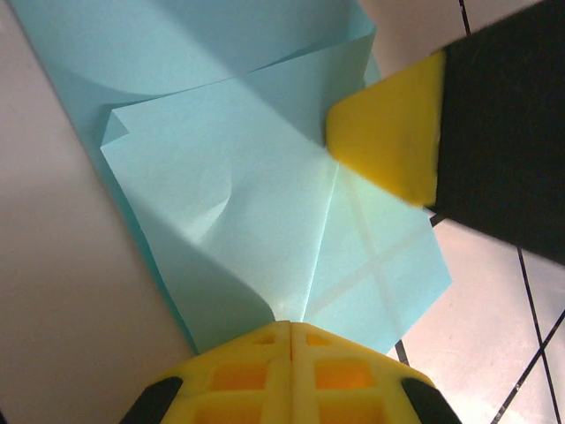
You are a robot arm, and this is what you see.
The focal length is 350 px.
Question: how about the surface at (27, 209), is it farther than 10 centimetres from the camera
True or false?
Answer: False

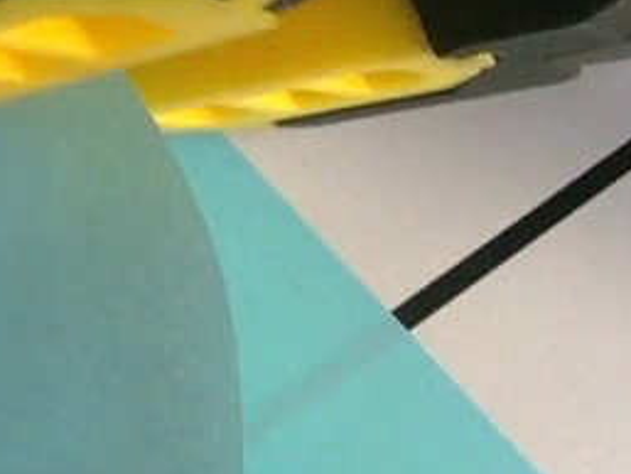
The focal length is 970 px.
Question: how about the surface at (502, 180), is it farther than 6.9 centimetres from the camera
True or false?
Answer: True

